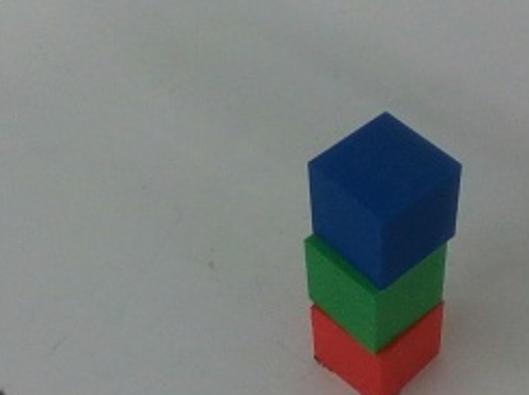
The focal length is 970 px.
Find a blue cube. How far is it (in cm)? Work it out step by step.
Position in the image: (383, 177)
Endpoints: (330, 149), (440, 245)
Size in pixels = √((440 − 330)² + (245 − 149)²) = 146 px
Physical size ≈ 6.9 cm
Depth = focal length × physical size / size in pixels = 970 × 6.9 / 146 = 45.8 cm
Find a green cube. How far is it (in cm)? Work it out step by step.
Position in the image: (375, 312)
Endpoints: (311, 292), (440, 301)
Size in pixels = √((440 − 311)² + (301 − 292)²) = 129 px
Physical size ≈ 6.6 cm
Depth = focal length × physical size / size in pixels = 970 × 6.6 / 129 = 49.6 cm
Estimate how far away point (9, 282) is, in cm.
60.2
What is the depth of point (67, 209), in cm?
63.4
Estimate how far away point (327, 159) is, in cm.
44.2
